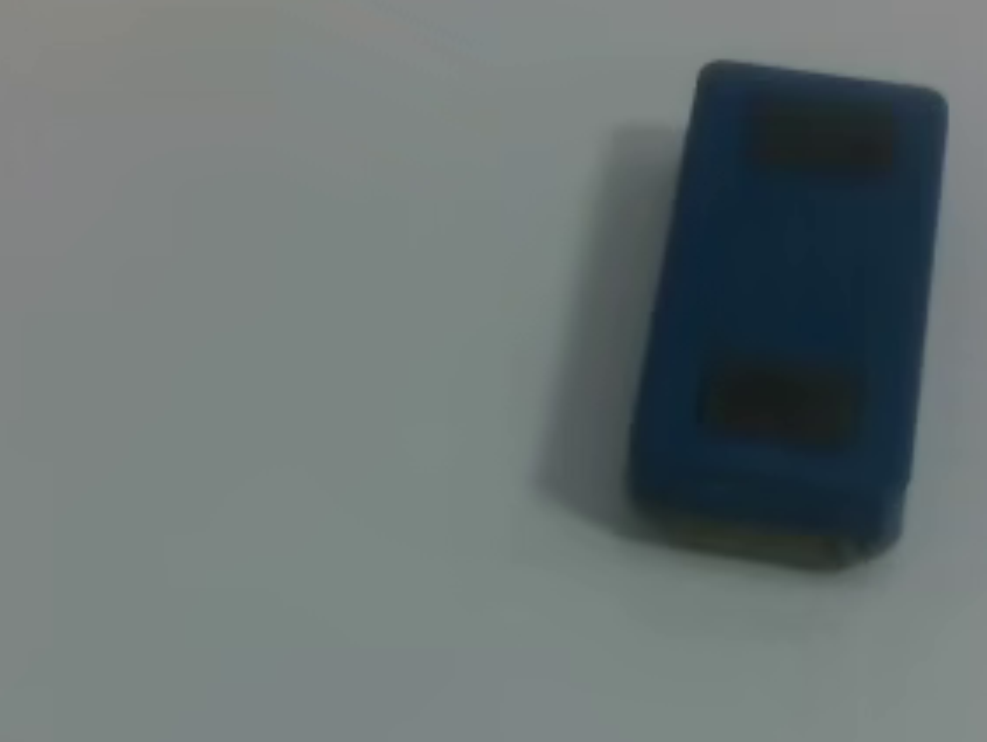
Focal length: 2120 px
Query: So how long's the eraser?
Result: The longest measurement of the eraser is around 10.7 centimetres.
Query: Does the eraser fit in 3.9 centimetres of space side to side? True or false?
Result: false
